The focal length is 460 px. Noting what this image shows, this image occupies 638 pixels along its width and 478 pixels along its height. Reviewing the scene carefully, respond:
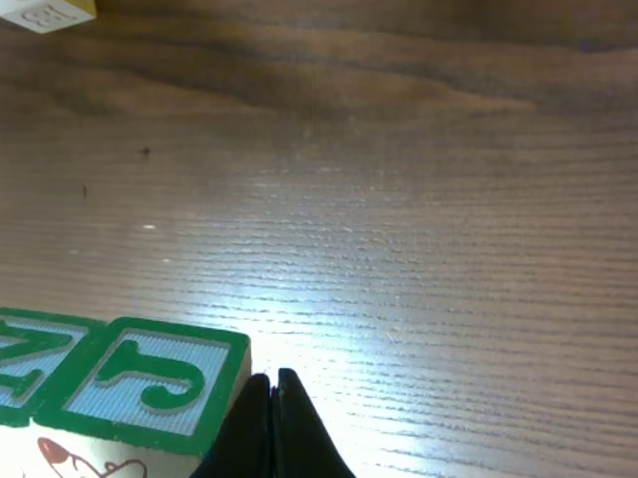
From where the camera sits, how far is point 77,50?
203mm

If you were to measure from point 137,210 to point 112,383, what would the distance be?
150 millimetres

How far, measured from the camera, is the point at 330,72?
19.4 cm

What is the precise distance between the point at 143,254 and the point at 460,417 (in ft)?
0.527

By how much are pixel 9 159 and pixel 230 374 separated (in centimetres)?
20.5

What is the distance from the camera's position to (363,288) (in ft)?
0.672

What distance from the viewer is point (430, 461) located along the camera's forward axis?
8.37 inches

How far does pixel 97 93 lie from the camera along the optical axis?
205 mm

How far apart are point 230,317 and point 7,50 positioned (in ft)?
0.553

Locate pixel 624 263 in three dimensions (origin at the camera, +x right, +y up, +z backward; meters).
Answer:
(0.116, -0.009, -0.193)

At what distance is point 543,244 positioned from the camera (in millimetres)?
195

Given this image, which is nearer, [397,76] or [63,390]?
[63,390]

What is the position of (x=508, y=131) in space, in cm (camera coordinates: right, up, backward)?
(7.3, 4.2, -19.0)

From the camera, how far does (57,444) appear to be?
67 mm

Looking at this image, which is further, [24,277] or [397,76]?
[24,277]

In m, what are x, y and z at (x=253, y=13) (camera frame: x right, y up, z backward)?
(-0.028, 0.095, -0.193)

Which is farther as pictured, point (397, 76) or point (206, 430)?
point (397, 76)

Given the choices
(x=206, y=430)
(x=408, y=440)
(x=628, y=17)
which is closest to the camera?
(x=206, y=430)

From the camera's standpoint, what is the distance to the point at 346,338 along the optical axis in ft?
0.685

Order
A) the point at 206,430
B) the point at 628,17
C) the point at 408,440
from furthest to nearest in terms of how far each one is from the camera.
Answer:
the point at 408,440, the point at 628,17, the point at 206,430

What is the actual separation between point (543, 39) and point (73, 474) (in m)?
0.202

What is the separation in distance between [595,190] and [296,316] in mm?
129

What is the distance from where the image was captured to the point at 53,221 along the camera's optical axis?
0.710 feet
